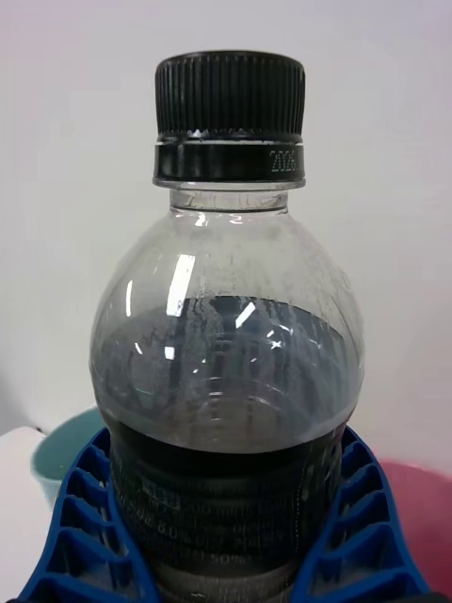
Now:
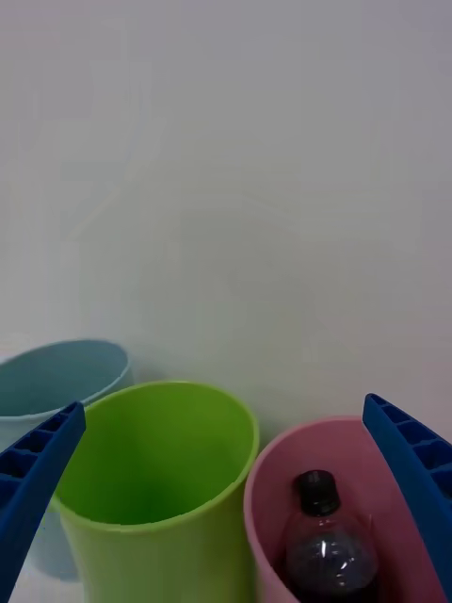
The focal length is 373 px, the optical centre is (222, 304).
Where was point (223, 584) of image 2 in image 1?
out of view
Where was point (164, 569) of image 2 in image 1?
out of view
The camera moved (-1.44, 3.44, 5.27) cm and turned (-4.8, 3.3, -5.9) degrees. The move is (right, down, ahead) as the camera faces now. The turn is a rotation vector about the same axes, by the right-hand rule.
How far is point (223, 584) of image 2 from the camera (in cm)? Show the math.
In image 1: out of view, so can't triangulate
Estimated depth ≈ 26.3 cm
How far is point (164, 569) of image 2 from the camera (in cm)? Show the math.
In image 1: out of view, so can't triangulate
Estimated depth ≈ 23.3 cm
